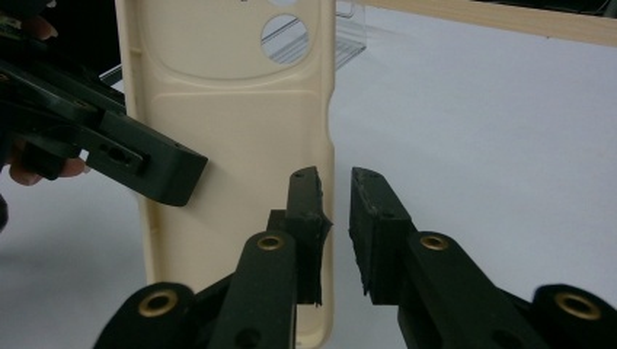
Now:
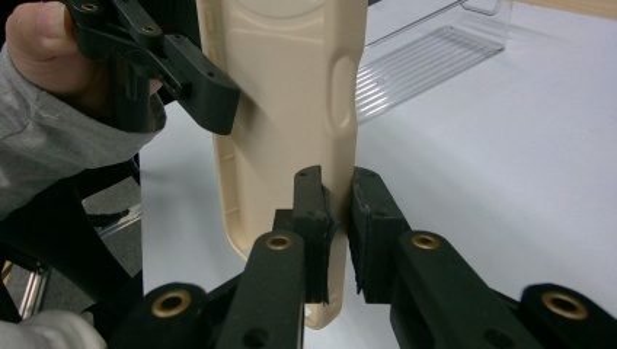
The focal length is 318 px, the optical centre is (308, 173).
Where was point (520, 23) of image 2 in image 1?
[374, 24]
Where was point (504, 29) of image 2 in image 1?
[362, 30]
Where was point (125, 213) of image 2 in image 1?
out of view
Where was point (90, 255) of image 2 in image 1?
out of view
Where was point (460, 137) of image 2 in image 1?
[346, 132]
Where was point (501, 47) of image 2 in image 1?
[363, 45]
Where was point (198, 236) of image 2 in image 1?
[76, 302]
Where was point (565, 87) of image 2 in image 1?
[420, 76]
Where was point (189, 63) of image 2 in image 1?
moved
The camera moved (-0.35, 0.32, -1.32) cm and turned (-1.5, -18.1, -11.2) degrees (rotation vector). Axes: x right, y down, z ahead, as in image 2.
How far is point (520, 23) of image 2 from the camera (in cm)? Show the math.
Match in image 1: (374, 24)
Lens distortion: small
Corrected for the turn = (374, 24) rotated by (1.5, 18.1, 11.2) degrees = (527, 20)
Disparity in x = 527 - 520 = 7 px, too small to triangulate
Estimated depth: about 34.5 cm
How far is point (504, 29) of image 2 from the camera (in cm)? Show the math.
Match in image 1: (362, 30)
Lens distortion: small
Corrected for the turn = (362, 30) rotated by (1.5, 18.1, 11.2) degrees = (510, 26)
Disparity in x = 510 - 504 = 6 px, too small to triangulate
Estimated depth: about 31.6 cm
